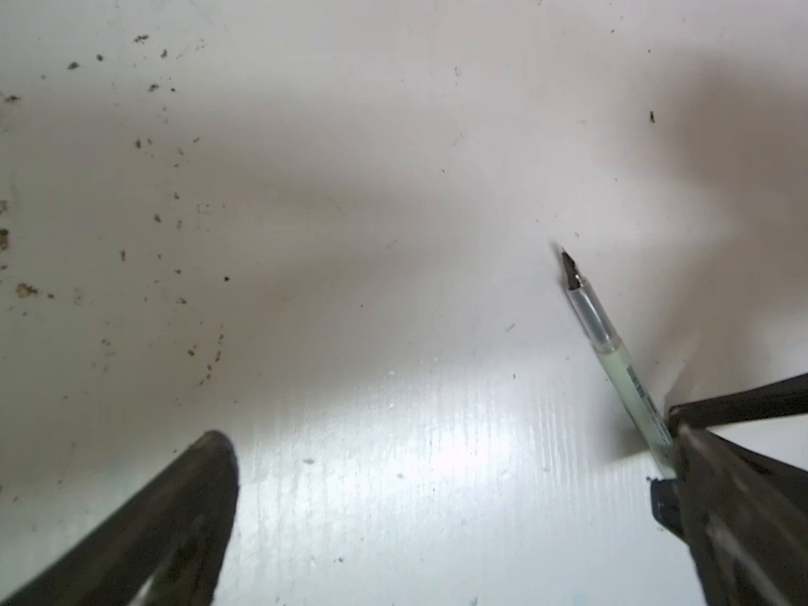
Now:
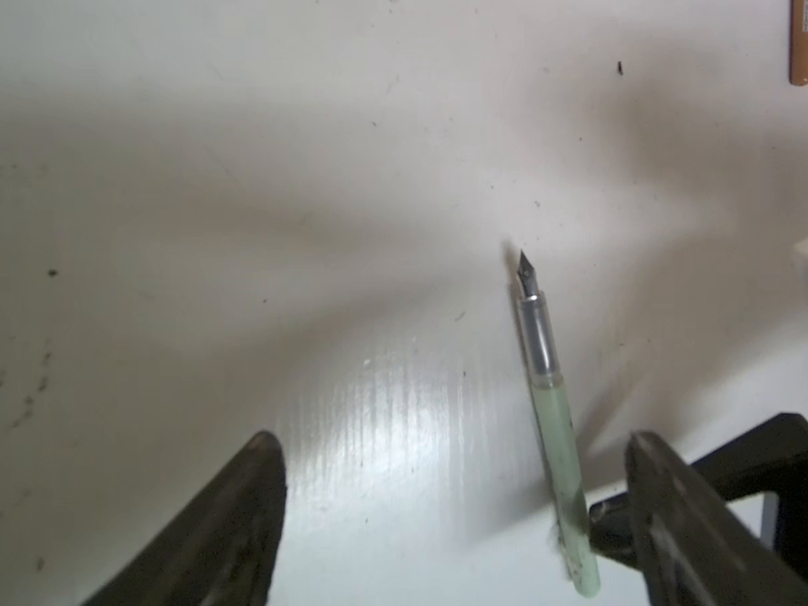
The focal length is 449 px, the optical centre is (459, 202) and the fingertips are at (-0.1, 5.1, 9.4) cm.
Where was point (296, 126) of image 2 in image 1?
[386, 173]
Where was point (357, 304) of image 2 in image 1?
[430, 309]
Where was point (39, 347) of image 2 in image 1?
[216, 329]
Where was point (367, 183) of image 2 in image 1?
[439, 214]
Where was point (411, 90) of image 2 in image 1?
[472, 142]
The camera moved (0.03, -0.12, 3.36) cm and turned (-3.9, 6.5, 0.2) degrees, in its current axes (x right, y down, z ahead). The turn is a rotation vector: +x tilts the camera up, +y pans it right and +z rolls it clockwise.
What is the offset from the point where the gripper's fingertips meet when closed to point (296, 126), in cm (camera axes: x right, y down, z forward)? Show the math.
In image 1: (386, 173)
Lens distortion: small
Corrected for the turn = (386, 173) rotated by (3.9, -6.5, -0.2) degrees = (332, 141)
Disparity in x = 332 − 296 = 36 px
Pixels from centre = 332 − 459 = -127 px
Depth = (focal length × move right − pixels from centre × move ahead) / disparity = (449 × 0.03 − (-127) × 3.36) / 36 = (13.47 − (-426.72)) / 36 = 440.19 / 36 = 12.2 cm
Right of the camera ≈ -4.4 cm
Down from the camera ≈ -1.9 cm
Offset = (right, down, depth) − fingertips = (-4.4, -1.9, 12.2) − (-0.1, 5.1, 9.4) = (-4.3, -7.0, 2.8) cm
Between the fingers? no
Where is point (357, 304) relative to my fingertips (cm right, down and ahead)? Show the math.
In image 1: (430, 309)
Lens distortion: small
Corrected for the turn = (430, 309) rotated by (3.9, -6.5, -0.2) degrees = (379, 279)
Disparity in y = 279 − 304 = -25 px
Pixels from centre = 279 − 202 = 77 px
Depth = (focal length × move down − pixels from centre × move ahead) / disparity = (449 × (-0.12) − 77 × 3.36) / (-25) = (-53.88 − 258.72) / (-25) = -312.6 / (-25) = 12.5 cm
Right of the camera ≈ -2.8 cm
Down from the camera ≈ 2.6 cm
Offset = (right, down, depth) − fingertips = (-2.8, 2.6, 12.5) − (-0.1, 5.1, 9.4) = (-2.7, -2.5, 3.1) cm
Between the fingers? no
